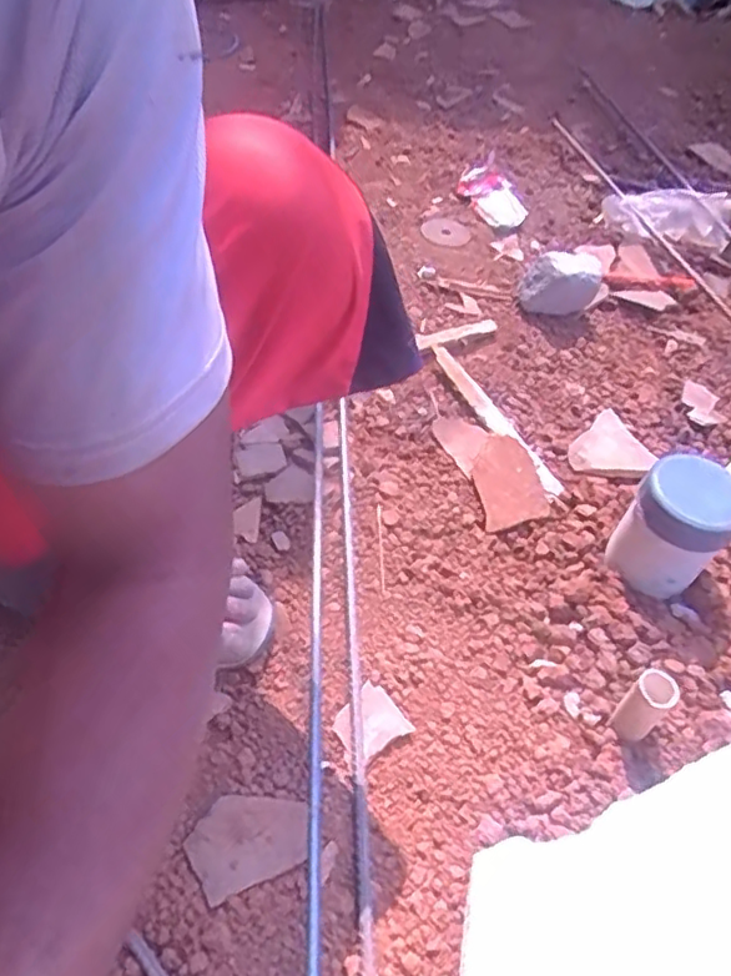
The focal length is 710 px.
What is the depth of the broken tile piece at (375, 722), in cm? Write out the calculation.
Opposite edges: (346, 754), (400, 710)
True size ≈ 6.1 cm
Size in the image = √((400 − 346)² + (754 − 710)²) = 70 px
Depth = focal length × true size / size in the image = 710 × 6.1 / 70 = 61.9 cm
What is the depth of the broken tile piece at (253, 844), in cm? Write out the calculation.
Opposite edges: (183, 850), (306, 850)
True size ≈ 9.6 cm
Size in the image = 306 − 183 = 123 px
Depth = focal length × true size / size in the image = 710 × 9.6 / 123 = 55.4 cm
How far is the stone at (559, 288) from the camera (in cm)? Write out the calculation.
Opposite edges: (518, 283), (601, 283)
True size ≈ 11.5 cm
Size in the image = 601 − 518 = 83 px
Depth = focal length × true size / size in the image = 710 × 11.5 / 83 = 98.4 cm
